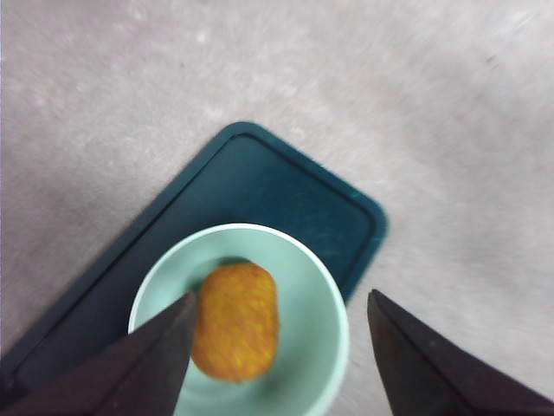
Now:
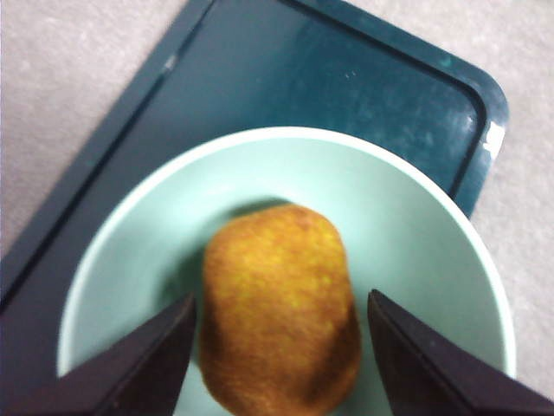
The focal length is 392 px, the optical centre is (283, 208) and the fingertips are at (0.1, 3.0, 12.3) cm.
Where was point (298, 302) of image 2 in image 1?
[246, 312]
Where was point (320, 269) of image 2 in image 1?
[260, 297]
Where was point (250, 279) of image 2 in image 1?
[223, 296]
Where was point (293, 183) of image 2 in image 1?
[254, 252]
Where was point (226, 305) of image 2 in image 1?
[209, 309]
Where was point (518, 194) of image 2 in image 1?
[391, 278]
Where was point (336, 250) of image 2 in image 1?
[270, 289]
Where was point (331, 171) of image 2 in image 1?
[274, 248]
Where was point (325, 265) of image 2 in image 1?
[263, 296]
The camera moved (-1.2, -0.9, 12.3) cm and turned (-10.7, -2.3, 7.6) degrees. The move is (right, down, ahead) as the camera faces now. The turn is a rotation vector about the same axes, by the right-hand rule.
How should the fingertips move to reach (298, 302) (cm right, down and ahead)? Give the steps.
Same point in image 1: (246, 312)
Lens distortion: small
With the camera's turn undone = (246, 312) rotated by (10.7, 2.3, -7.6) degrees = (272, 239)
Disparity in y = 239 − 302 = -63 px
Pixels from centre = 239 − 208 = 31 px
Depth = (focal length × move down − pixels from centre × move ahead) / disparity = (392 × (-0.9) − 31 × 12.3) / (-63) = (-352.8 − 381.3) / (-63) = -734.1 / (-63) = 11.7 cm
Right of the camera = (x − centre x) × depth / focal length = (298 − 283) × 11.7 / 392 = 0.4 cm
Down from the camera = (y − centre y) × depth / focal length = (302 − 208) × 11.7 / 392 = 2.8 cm
From the fingertips = (right, down, depth) − fingertips = (0.4, 2.8, 11.7) − (0.1, 3.0, 12.3) = (0.3, -0.2, -0.6) cm
Between the fingers? yes
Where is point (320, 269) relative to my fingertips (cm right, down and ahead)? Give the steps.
Same point in image 1: (260, 297)
Lens distortion: small
With the camera's turn undone = (260, 297) rotated by (10.7, 2.3, -7.6) degrees = (283, 224)
Disparity in y = 224 − 269 = -45 px
Pixels from centre = 224 − 208 = 16 px
Depth = (focal length × move down − pixels from centre × move ahead) / disparity = (392 × (-0.9) − 16 × 12.3) / (-45) = (-352.8 − 196.8) / (-45) = -549.6 / (-45) = 12.2 cm
Right of the camera = (x − centre x) × depth / focal length = (320 − 283) × 12.2 / 392 = 1.2 cm
Down from the camera = (y − centre y) × depth / focal length = (269 − 208) × 12.2 / 392 = 1.9 cm
From the fingertips = (right, down, depth) − fingertips = (1.2, 1.9, 12.2) − (0.1, 3.0, 12.3) = (1.1, -1.1, -0.1) cm
Between the fingers? maybe
